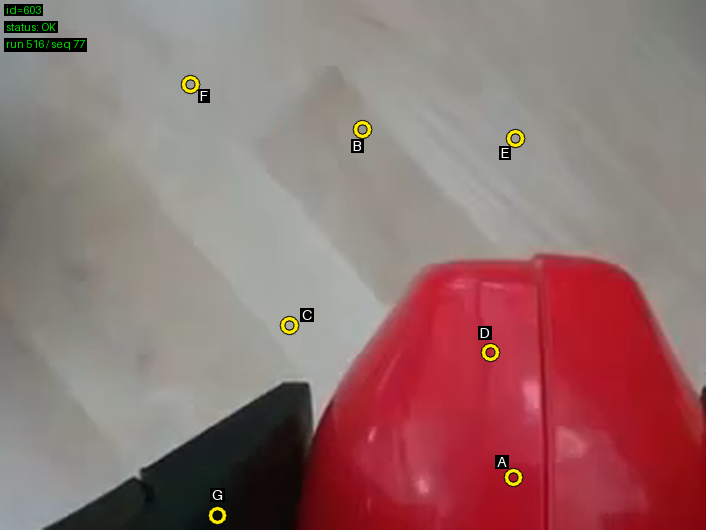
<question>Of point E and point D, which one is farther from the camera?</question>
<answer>point E</answer>
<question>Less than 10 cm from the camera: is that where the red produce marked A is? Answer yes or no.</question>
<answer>yes</answer>
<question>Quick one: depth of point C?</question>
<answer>30.6 cm</answer>
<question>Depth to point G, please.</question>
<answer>7.1 cm</answer>
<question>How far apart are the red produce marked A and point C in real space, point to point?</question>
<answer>23.3 cm</answer>
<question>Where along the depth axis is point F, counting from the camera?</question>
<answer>31.6 cm</answer>
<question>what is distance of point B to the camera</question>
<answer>29.1 cm</answer>
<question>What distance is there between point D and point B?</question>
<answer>21.7 cm</answer>
